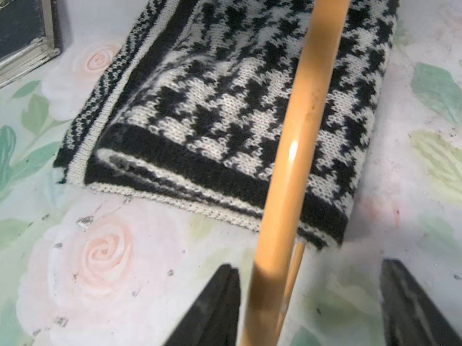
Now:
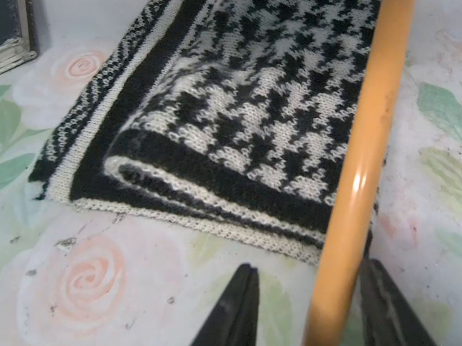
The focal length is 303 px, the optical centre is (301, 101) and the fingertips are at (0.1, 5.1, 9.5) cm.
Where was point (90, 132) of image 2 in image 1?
[100, 122]
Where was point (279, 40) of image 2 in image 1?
[262, 29]
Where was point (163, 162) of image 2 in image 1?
[143, 153]
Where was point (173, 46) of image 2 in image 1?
[173, 38]
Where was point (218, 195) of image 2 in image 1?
[194, 182]
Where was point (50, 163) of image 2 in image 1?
[69, 151]
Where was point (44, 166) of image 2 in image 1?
[64, 154]
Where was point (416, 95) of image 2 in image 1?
[411, 76]
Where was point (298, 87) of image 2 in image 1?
[279, 75]
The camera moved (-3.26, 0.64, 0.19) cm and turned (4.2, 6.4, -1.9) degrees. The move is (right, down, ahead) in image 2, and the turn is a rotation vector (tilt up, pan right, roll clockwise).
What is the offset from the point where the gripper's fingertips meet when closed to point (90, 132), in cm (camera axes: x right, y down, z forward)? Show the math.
Same point in image 1: (100, 122)
Lens distortion: small
With the camera's turn undone = (100, 122) rotated by (-4.2, -6.4, 1.9) degrees = (44, 139)
Parallax in x = 44 − 90 = -46 px
Pixels from centre = 44 − 301 = -257 px
Depth = (focal length × move right − pixels from centre × move ahead) / parallax = (303 × (-3.26) − (-257) × 0.19) / (-46) = (-987.78 − (-48.83)) / (-46) = -938.95 / (-46) = 20.4 cm
Right of the camera ≈ -14.3 cm
Down from the camera ≈ 1.9 cm
Offset = (right, down, depth) − fingertips = (-14.3, 1.9, 20.4) − (0.1, 5.1, 9.5) = (-14.4, -3.2, 10.9) cm
Is that point where the fingertips would close? no
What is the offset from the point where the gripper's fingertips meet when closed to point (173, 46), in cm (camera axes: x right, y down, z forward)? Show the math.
Same point in image 1: (173, 38)
Lens distortion: small
With the camera's turn undone = (173, 38) rotated by (-4.2, -6.4, 1.9) degrees = (135, 53)
Parallax in x = 135 − 173 = -38 px
Pixels from centre = 135 − 301 = -166 px
Depth = (focal length × move right − pixels from centre × move ahead) / parallax = (303 × (-3.26) − (-166) × 0.19) / (-38) = (-987.78 − (-31.54)) / (-38) = -956.24 / (-38) = 25.2 cm
Right of the camera ≈ -10.7 cm
Down from the camera ≈ -4.3 cm
Offset = (right, down, depth) − fingertips = (-10.7, -4.3, 25.2) − (0.1, 5.1, 9.5) = (-10.8, -9.4, 15.7) cm
Is that point where the fingertips would close? no
